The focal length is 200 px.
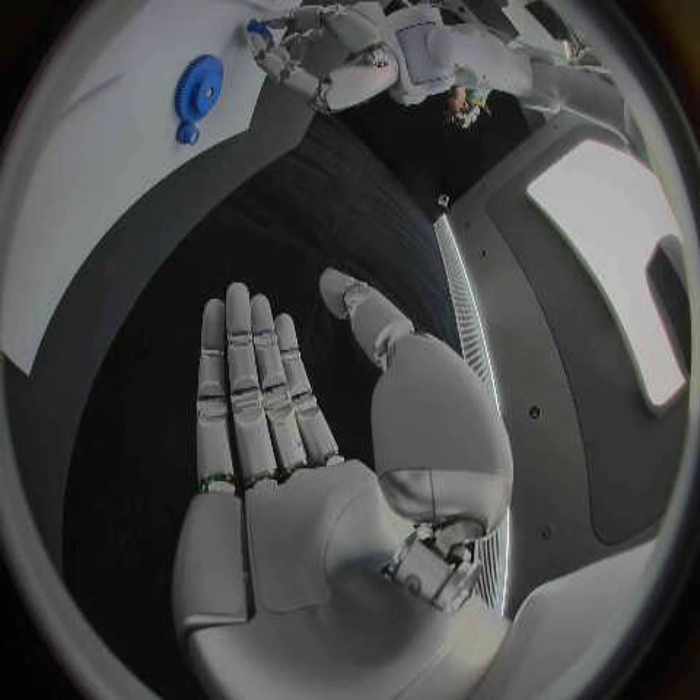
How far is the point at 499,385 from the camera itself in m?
1.357

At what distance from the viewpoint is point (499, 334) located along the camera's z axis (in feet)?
4.829

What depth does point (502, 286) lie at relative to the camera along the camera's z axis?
159.9 centimetres

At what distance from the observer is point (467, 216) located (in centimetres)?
229.1

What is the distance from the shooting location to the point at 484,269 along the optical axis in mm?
1847

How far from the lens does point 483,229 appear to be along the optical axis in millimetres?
1976

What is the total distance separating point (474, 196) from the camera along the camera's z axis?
7.305 feet

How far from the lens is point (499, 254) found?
5.567 feet
